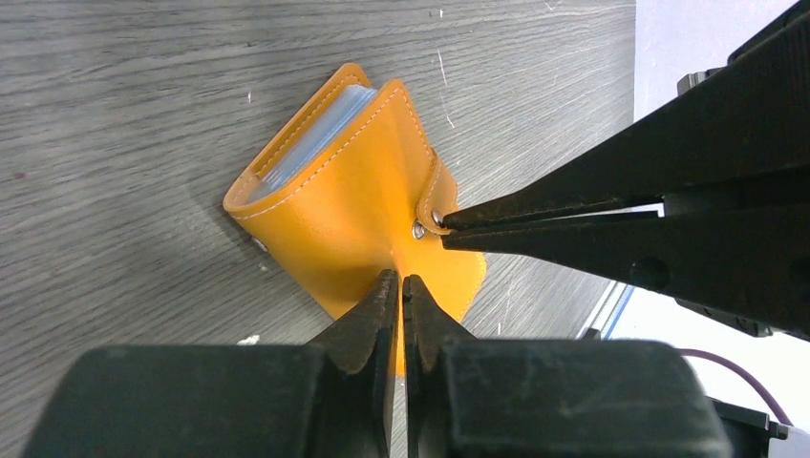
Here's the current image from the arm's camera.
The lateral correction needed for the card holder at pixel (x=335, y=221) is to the left.
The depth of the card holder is 12.6 cm.
